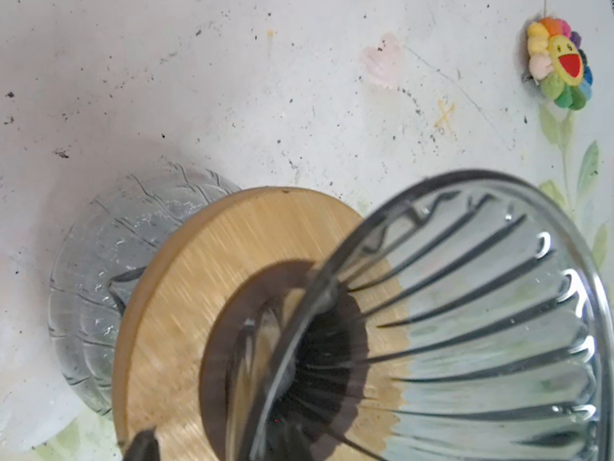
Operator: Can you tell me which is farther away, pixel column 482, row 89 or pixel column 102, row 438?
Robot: pixel column 482, row 89
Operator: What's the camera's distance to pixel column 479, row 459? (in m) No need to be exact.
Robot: 0.15
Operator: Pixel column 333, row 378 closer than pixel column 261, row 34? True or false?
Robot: true
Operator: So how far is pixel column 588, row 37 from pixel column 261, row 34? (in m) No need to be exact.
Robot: 0.34
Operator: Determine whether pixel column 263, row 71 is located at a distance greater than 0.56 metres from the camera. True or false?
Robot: false
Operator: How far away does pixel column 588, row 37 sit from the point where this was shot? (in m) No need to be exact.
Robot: 0.47
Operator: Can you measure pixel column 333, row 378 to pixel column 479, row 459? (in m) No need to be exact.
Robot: 0.04
